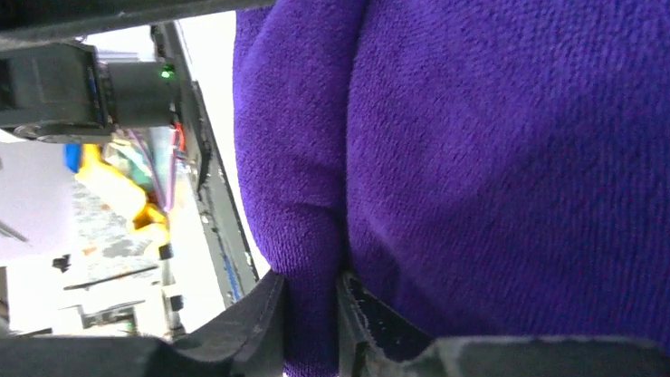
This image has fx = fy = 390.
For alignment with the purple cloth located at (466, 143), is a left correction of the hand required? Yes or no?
No
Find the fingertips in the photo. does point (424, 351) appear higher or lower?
Lower
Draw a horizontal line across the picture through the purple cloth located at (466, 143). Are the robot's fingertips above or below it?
Below
